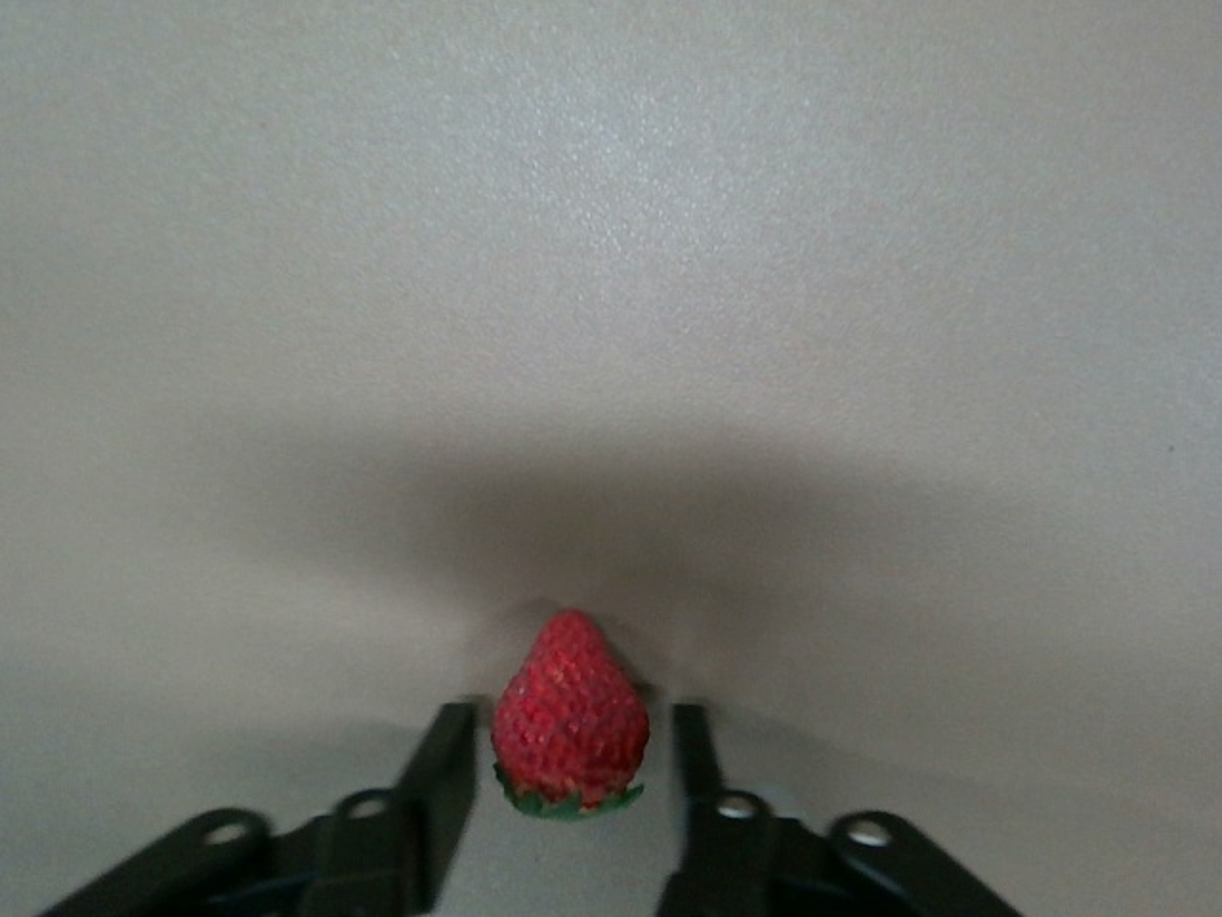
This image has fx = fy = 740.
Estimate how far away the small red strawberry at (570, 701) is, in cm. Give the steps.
Actual size: about 3.8 cm
Opposite edges: (570, 610), (570, 816)
Size in pixels = 816 - 610 = 206 px
Depth = focal length * actual size / size in pixels = 740 * 3.8 / 206 = 13.7 cm
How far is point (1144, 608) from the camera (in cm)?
15.1
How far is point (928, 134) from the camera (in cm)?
13.6
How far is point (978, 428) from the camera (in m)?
0.145
